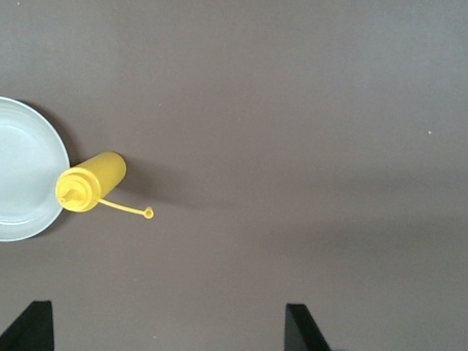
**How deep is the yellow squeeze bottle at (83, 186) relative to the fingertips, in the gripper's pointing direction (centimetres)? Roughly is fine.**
24 cm

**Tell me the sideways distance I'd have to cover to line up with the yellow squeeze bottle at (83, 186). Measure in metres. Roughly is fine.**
left by 0.10 m

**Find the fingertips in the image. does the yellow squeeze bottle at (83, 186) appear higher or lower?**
higher

